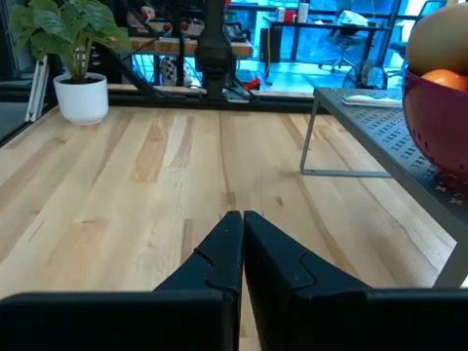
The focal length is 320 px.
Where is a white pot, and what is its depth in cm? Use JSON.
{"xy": [82, 97], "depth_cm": 58.9}
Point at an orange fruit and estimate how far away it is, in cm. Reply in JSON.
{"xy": [445, 77], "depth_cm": 19.0}
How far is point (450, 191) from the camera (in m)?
0.216
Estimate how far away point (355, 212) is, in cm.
42.2
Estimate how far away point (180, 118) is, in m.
0.690
